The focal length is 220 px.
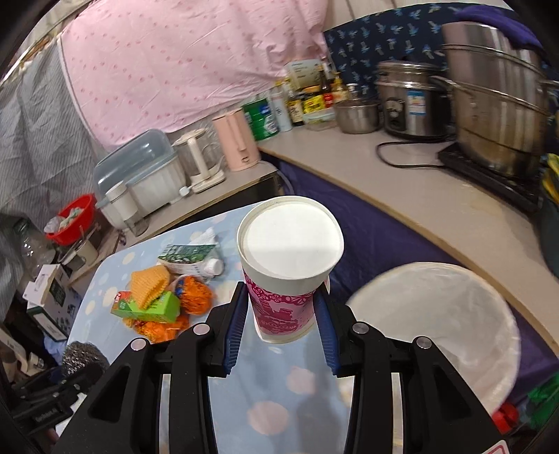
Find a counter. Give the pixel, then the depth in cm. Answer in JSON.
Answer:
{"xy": [419, 196], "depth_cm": 35.1}

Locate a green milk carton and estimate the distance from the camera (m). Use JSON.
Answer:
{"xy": [189, 258], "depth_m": 0.357}

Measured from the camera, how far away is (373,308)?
27.7 centimetres

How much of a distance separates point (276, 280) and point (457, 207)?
39.7cm

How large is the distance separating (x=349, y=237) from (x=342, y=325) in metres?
0.656

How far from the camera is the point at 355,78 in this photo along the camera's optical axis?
0.872 meters

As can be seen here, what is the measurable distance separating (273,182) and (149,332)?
63.8cm

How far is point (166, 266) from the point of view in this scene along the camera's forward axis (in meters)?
0.380

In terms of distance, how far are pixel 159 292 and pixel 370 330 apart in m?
0.292

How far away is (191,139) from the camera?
2.201 feet

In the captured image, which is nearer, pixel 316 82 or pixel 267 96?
pixel 267 96

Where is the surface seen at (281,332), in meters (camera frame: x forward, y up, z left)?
(0.126, -0.061, 0.000)

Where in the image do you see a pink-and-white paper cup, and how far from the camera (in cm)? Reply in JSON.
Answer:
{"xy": [287, 265], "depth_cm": 8.3}

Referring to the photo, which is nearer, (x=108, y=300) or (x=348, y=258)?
(x=108, y=300)

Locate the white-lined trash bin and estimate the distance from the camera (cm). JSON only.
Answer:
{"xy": [440, 325], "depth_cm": 28.4}

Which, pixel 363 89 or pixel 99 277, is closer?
pixel 99 277

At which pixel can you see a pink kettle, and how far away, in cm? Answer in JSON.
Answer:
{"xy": [238, 140], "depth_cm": 75.7}

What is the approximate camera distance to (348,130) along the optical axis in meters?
0.694

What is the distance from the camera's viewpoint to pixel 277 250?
87 millimetres

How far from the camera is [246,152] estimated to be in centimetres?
80.8

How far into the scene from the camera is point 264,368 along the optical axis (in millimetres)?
240

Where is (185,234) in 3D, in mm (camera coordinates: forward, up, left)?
(512, 0, 240)
